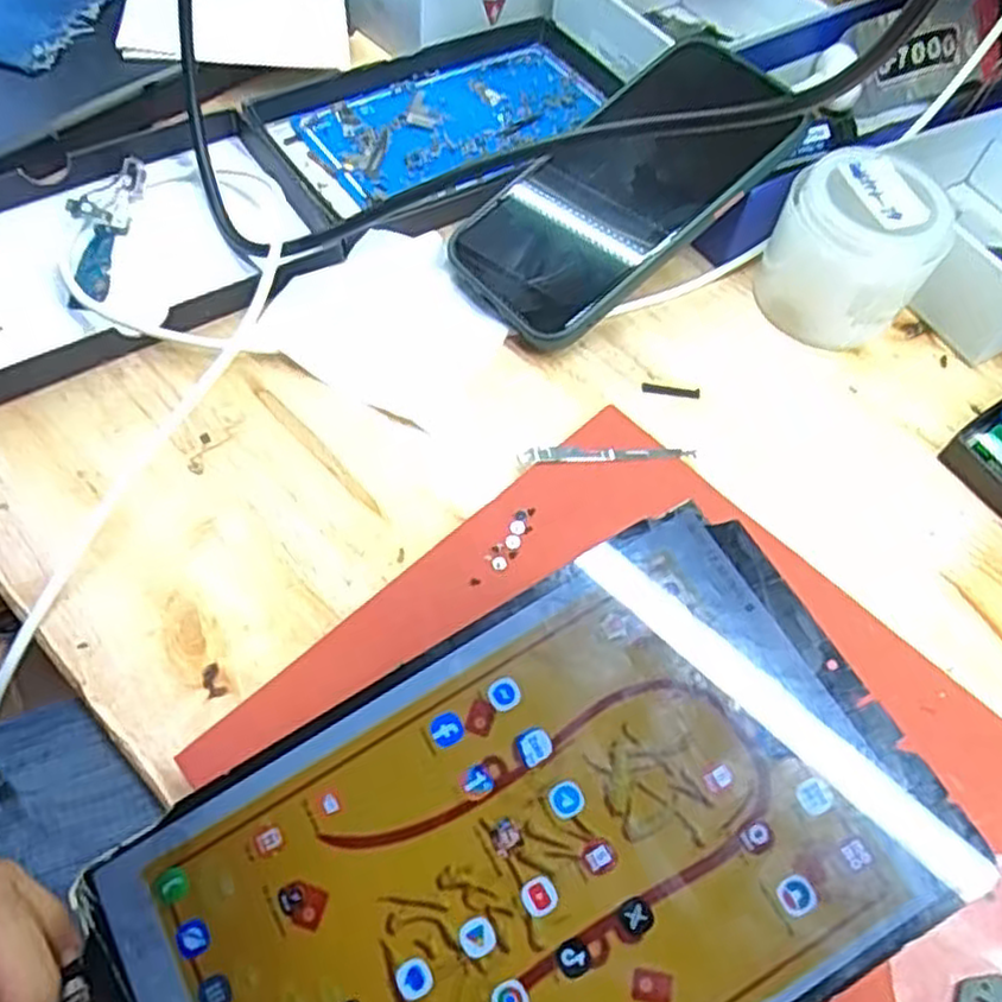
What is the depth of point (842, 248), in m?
0.32
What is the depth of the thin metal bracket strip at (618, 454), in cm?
30.8
